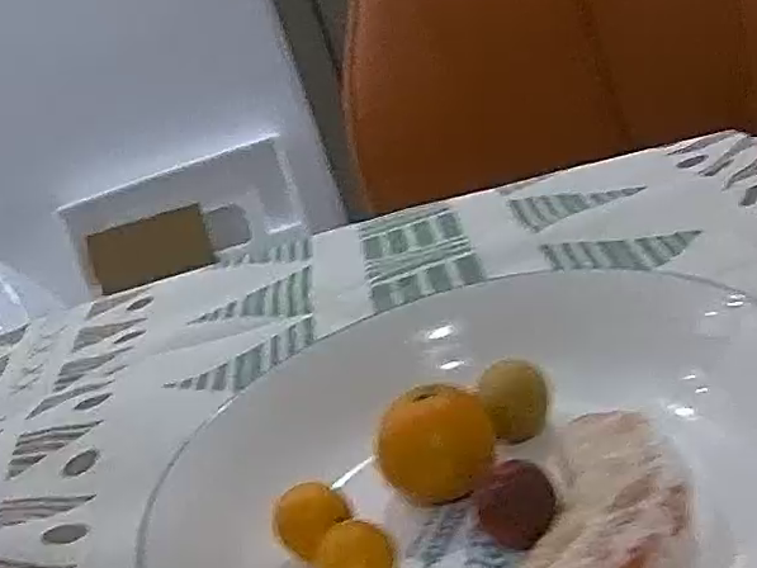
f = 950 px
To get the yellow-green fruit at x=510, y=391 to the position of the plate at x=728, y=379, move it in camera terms 6 cm to the right, 0 cm up and 4 cm back.
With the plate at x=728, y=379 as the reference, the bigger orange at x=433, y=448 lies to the left in the picture.
